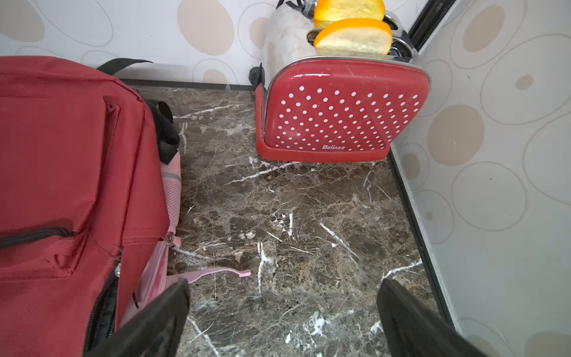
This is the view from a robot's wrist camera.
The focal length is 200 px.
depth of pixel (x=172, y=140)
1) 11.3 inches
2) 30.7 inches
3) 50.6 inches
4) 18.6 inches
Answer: 1)
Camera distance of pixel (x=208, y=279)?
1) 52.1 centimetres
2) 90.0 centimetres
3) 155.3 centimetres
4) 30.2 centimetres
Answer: 4)
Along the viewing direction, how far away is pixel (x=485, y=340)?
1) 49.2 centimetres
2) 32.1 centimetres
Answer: 2)
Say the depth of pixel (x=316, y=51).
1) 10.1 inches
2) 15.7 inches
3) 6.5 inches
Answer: 1)
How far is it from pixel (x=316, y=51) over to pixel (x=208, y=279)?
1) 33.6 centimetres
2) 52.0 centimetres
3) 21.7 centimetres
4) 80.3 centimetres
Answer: 1)
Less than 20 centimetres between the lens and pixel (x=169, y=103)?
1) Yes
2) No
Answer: 2)
